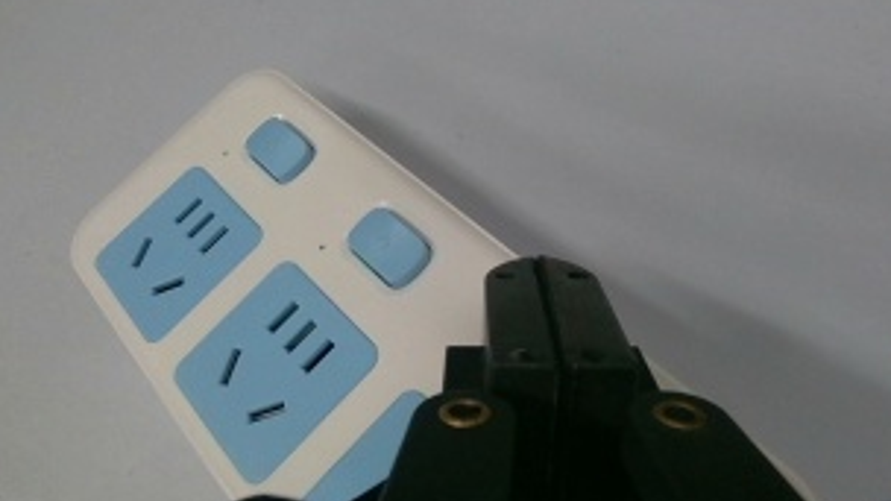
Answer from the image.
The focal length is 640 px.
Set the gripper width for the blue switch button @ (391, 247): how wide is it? About 1.2 centimetres.
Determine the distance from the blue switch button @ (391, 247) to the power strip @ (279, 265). About 2.6 centimetres.
